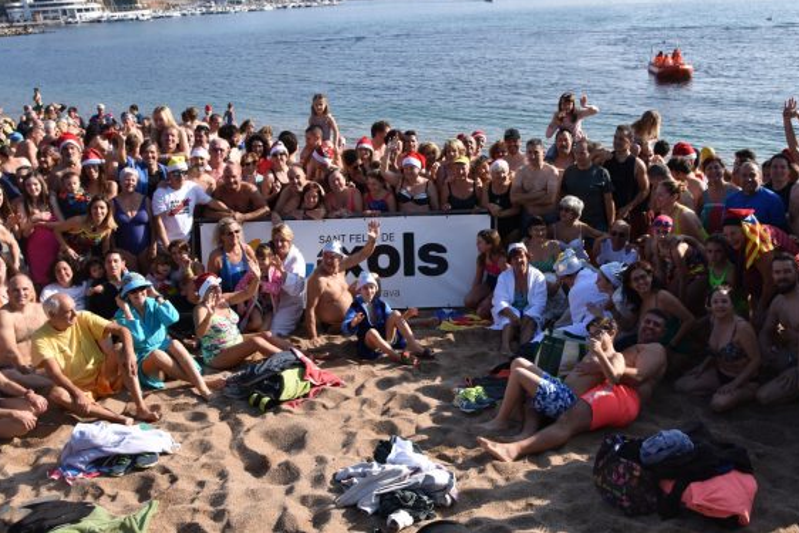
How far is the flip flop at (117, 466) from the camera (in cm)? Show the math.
Edge pixels: (99, 466), (131, 466)
Actual span: about 22.9 cm
Span in the image = 131 - 99 = 32 px
Focal length: about 820 px
Depth = focal length * actual span / span in the image = 820 * 22.9 / 32 = 586.8 cm
